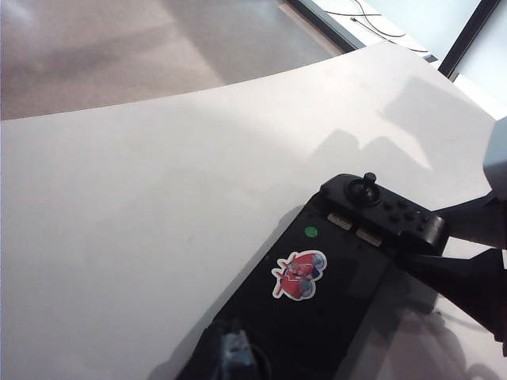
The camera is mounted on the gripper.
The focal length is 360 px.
Q1. Is the separation between the red sticker and the tool tip below 290 mm? (Y/N)
A1. Y.

Q2. how much further does the gripper need to advance to be level with the green light
(Unit: millimeters) Number only.
A2. 168

Q3. Determine if the green light is positioned left of the end effector. (Y/N)
A3. N.

